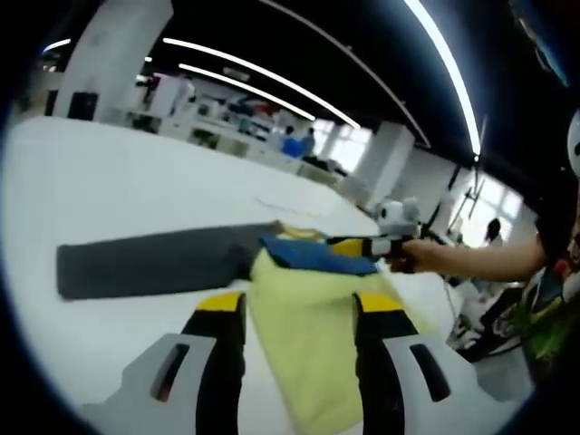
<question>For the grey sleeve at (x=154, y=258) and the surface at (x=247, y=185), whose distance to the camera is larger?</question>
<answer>The surface at (x=247, y=185)</answer>
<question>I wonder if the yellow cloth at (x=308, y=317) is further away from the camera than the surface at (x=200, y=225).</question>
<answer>No</answer>
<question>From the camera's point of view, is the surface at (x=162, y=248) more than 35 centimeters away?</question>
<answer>No</answer>
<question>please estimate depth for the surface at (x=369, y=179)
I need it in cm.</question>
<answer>427.3 centimeters</answer>
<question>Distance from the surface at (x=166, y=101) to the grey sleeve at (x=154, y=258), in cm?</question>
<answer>227.2 centimeters</answer>
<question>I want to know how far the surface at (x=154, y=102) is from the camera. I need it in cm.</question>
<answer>145.4 centimeters</answer>
